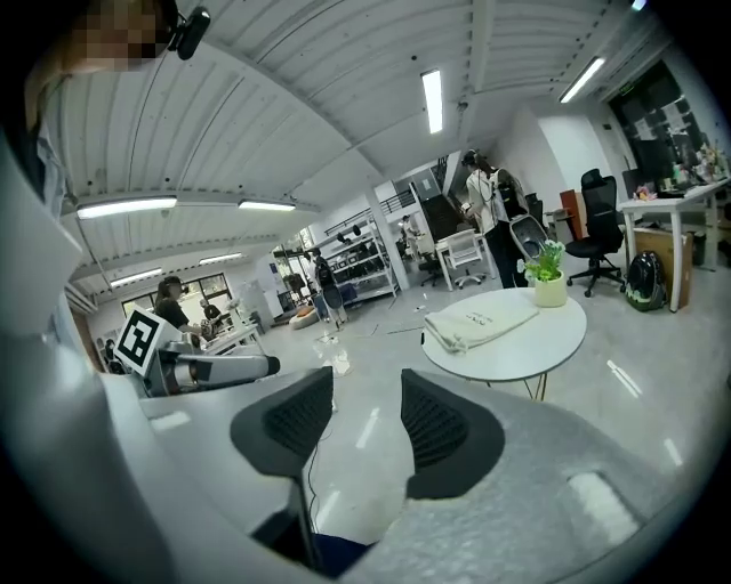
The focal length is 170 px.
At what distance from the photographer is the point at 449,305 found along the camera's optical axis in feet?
7.287

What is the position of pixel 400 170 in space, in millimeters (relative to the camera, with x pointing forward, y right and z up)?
(3441, 797, 2597)

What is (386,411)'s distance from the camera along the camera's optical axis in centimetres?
100.8

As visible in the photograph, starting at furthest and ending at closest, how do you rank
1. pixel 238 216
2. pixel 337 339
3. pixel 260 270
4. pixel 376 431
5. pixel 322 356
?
1. pixel 260 270
2. pixel 238 216
3. pixel 337 339
4. pixel 322 356
5. pixel 376 431

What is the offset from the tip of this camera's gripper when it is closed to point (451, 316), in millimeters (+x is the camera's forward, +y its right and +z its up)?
(449, 307, -55)

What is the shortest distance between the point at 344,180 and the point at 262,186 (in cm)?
169.6

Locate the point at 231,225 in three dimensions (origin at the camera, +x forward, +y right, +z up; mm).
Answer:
(3103, -2911, 1312)

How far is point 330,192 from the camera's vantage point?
365.6 cm

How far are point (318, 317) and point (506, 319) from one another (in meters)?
4.113

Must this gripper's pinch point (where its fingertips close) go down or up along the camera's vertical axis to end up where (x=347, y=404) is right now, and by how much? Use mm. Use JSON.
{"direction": "down", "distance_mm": 877}

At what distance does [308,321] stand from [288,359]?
64.72 inches

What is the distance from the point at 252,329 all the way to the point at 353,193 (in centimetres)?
372.2

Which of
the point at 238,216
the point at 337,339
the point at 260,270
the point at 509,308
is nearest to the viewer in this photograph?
the point at 509,308

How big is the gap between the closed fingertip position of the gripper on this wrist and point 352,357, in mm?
1940

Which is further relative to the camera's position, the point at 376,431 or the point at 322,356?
the point at 322,356

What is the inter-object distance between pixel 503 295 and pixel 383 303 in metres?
2.966

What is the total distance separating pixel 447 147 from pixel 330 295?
3.883 metres

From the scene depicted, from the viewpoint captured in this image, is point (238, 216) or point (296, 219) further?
point (296, 219)

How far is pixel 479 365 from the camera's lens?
1.019 feet

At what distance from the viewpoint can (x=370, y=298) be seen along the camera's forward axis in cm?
433.2

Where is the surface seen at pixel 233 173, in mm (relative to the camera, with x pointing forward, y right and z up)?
(1843, -1864, 1585)

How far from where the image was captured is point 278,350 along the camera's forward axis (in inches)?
117.45

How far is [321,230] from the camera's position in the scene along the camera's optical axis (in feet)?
16.926

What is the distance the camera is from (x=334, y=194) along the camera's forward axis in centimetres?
385.9

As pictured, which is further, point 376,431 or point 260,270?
point 260,270

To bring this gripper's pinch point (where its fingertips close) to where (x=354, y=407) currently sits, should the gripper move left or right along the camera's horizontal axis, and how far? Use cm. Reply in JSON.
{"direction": "left", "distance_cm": 7.0}

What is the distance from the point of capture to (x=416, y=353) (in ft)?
4.997
